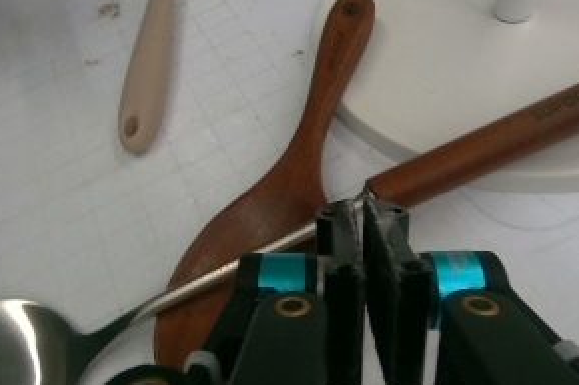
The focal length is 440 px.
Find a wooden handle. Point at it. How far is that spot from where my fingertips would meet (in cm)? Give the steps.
Where the fingertips would meet: at (348, 245), depth ≈ 11.2 cm
Wooden handle: at (140, 100), depth ≈ 22.7 cm
Forward = object depth − fingertip depth = 22.7 − 11.2 = 11.5 cm
Right of the fingertips ≈ -9.9 cm
Down from the fingertips ≈ -6.9 cm
Total distance = √(forward² + right² + down²) = √(11.5² + (-9.9)² + (-6.9)²) = 16.7 cm
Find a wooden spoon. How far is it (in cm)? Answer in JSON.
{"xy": [280, 204], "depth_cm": 17.5}
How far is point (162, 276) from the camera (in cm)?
18.9
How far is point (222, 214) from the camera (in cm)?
17.8
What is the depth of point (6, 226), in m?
0.22
